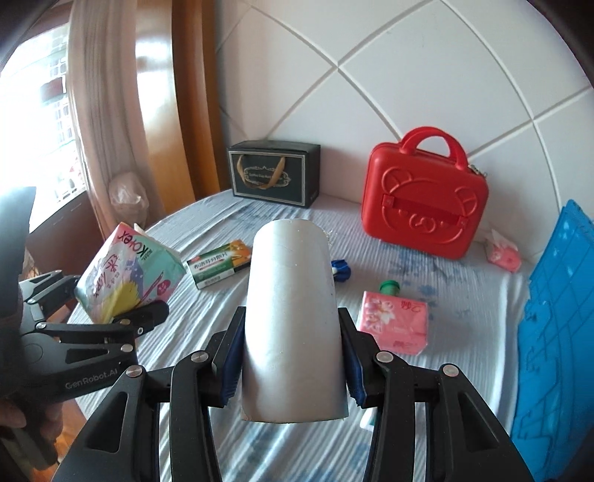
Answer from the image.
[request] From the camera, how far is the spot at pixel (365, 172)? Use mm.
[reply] roughly 652 mm
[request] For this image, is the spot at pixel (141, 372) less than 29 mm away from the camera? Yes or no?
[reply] no
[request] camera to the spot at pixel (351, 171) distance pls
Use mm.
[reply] roughly 672 mm
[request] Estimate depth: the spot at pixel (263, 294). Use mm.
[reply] roughly 98 mm
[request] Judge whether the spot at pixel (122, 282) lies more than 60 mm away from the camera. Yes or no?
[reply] yes
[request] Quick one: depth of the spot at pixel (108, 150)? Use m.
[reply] roughly 1.031 m
